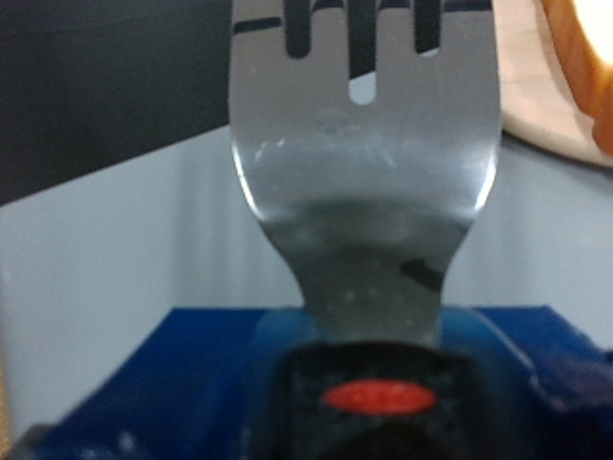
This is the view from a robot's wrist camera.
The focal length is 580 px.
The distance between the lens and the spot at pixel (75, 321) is 19 cm.
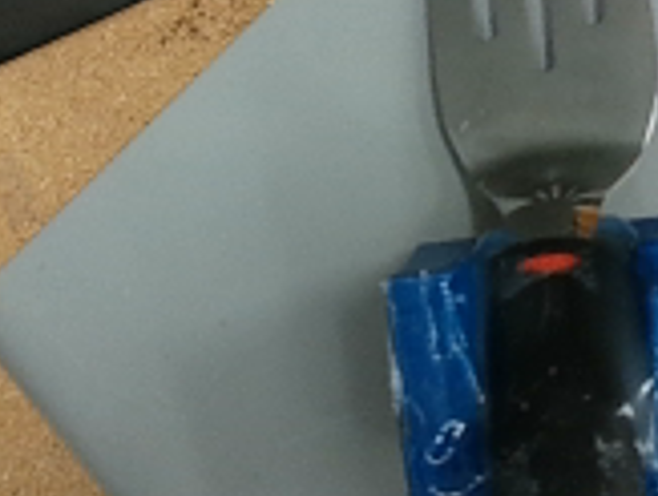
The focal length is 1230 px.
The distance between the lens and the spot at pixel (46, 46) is 55 cm.
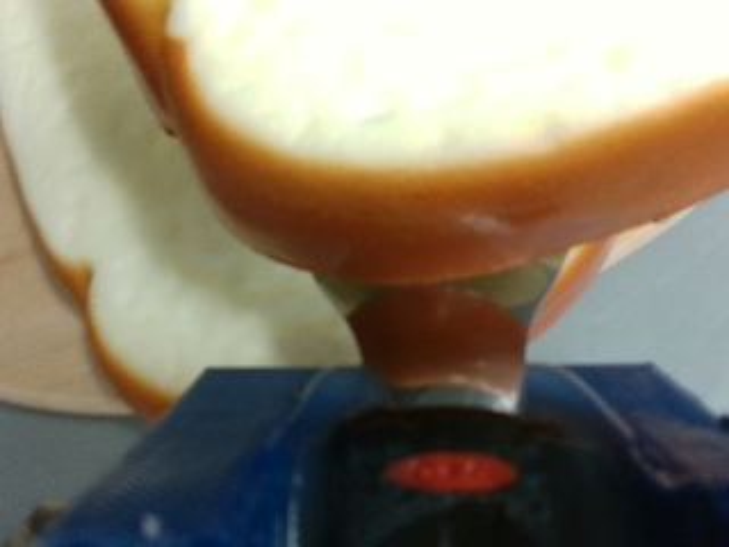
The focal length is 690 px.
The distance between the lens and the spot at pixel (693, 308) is 14 cm.
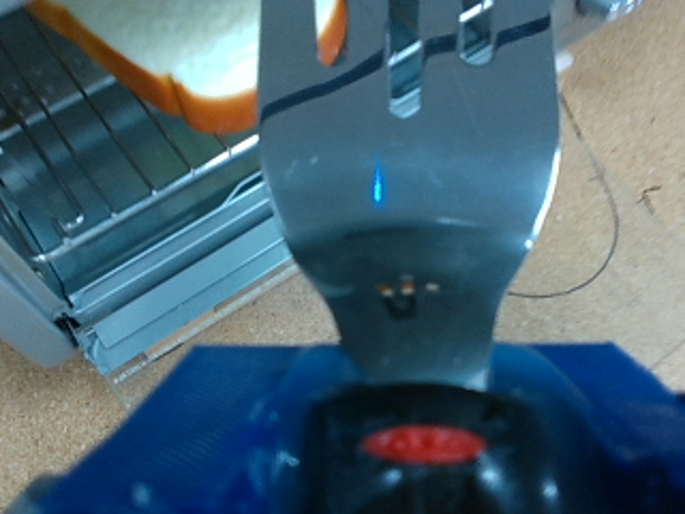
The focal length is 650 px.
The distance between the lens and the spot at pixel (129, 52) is 27 cm.
